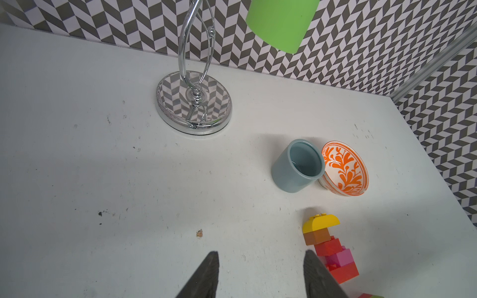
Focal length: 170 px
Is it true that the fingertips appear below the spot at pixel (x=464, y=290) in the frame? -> no
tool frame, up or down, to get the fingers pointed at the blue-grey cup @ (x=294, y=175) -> down
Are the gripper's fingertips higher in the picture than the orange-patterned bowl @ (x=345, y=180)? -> no
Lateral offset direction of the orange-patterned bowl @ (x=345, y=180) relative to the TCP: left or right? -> right
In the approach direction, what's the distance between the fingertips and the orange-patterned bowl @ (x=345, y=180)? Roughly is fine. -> 25 cm
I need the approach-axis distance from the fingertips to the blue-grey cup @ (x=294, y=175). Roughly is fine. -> 18 cm
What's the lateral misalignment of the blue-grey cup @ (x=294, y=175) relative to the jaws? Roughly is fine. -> right by 7 cm
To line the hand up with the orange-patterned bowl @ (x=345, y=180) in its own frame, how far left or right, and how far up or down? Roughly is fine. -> right by 21 cm, down by 12 cm
